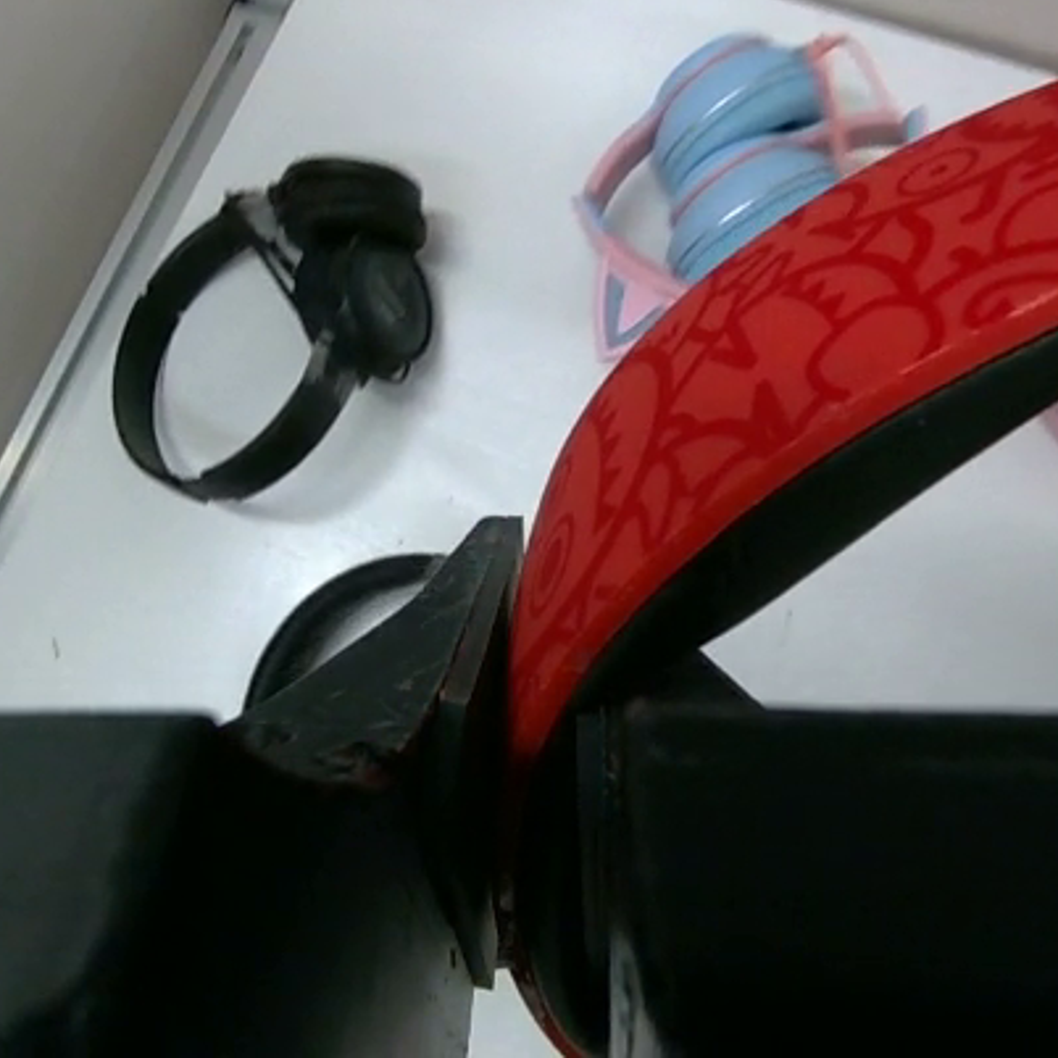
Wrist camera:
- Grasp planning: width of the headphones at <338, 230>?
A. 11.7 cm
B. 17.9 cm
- B. 17.9 cm
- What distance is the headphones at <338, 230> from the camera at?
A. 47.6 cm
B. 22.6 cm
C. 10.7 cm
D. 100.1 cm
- A. 47.6 cm
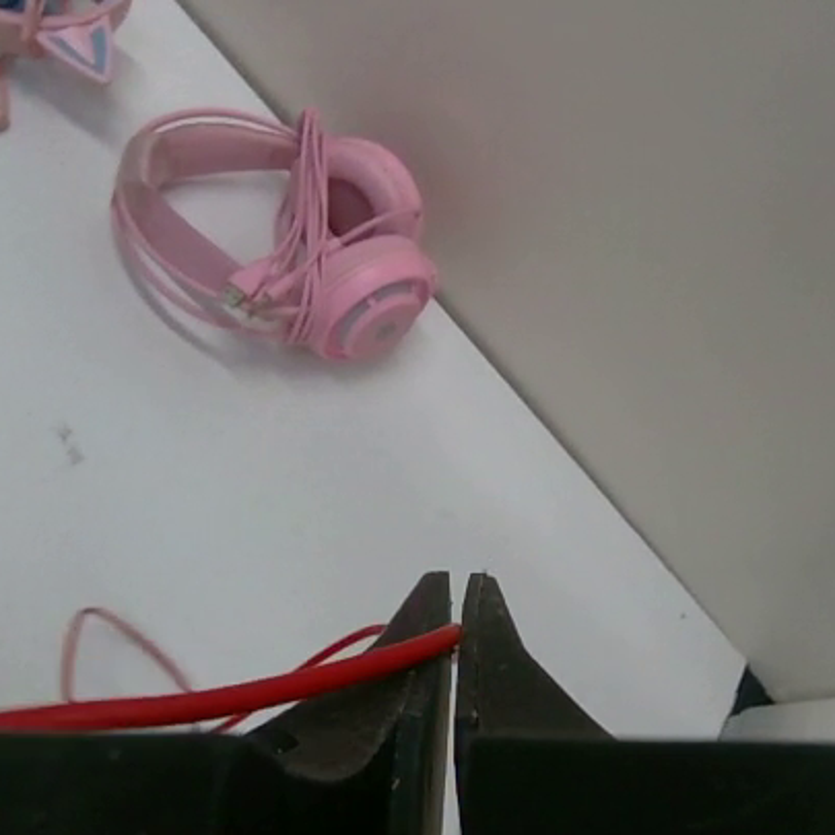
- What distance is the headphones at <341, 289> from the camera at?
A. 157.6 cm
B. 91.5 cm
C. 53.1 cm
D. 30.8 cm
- C. 53.1 cm
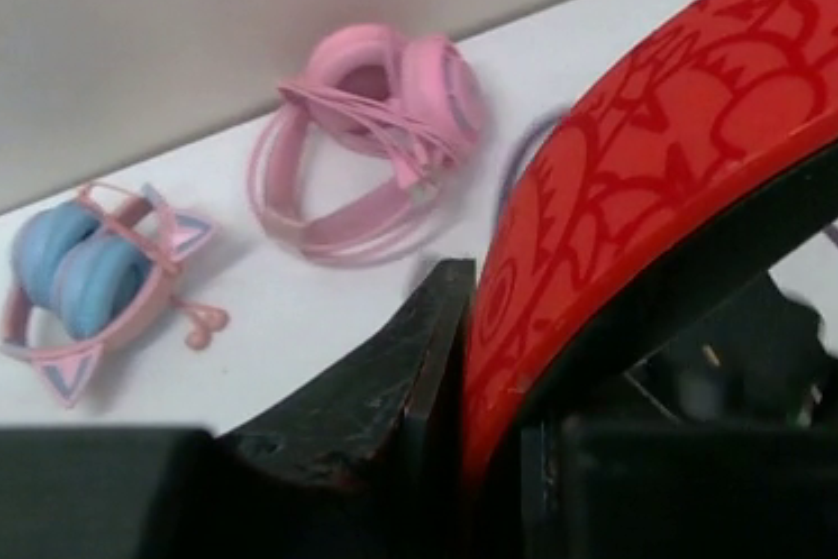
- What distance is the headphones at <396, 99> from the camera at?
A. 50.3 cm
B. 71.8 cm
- B. 71.8 cm
